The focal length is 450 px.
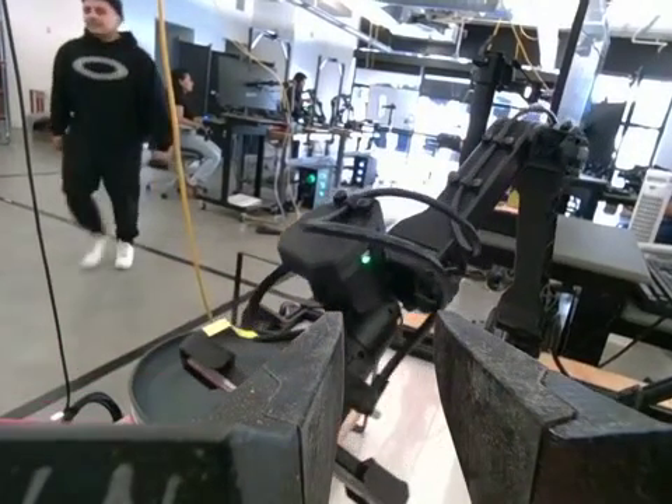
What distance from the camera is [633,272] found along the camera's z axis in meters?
0.877

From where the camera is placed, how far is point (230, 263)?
3096mm

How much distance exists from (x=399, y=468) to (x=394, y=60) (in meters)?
5.034

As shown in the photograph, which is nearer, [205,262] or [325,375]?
[325,375]

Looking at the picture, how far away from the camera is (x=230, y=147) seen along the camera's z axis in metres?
4.091

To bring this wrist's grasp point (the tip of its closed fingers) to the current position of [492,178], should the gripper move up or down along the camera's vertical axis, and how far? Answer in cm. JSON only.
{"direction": "up", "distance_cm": 8.9}

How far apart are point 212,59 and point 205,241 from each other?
1588 mm

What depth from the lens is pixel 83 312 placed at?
2244 mm

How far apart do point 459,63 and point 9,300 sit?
4.421 meters

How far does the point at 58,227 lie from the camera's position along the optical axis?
3288 millimetres

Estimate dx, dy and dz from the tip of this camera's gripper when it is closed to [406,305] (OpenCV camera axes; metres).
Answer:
(0.045, 0.025, 0.265)

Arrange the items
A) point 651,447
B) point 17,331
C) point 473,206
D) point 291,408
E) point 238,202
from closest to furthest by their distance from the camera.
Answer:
point 651,447
point 291,408
point 473,206
point 17,331
point 238,202

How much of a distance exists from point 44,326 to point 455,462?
6.996 ft

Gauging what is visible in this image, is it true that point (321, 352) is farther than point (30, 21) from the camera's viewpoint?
No

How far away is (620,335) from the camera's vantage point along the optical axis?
2.992 feet

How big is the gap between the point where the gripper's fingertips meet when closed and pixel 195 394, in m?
0.402

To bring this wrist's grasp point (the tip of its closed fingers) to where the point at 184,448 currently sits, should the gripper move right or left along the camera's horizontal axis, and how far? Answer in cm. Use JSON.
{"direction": "left", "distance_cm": 2.5}

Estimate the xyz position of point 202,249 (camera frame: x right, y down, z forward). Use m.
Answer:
(-0.945, -0.015, 3.247)

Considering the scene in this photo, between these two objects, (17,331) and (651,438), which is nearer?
(651,438)

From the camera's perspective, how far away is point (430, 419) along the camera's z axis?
583mm

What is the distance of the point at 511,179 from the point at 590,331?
0.642 m

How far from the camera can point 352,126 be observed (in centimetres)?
484.3

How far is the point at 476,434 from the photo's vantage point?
0.078 m

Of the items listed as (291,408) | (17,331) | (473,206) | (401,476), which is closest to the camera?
(291,408)

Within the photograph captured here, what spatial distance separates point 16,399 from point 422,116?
4184mm

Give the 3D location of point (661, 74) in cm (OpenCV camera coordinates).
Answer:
(330.1, -179.7, 445.0)

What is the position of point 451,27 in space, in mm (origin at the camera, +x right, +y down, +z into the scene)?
(1269, -2465, 4923)
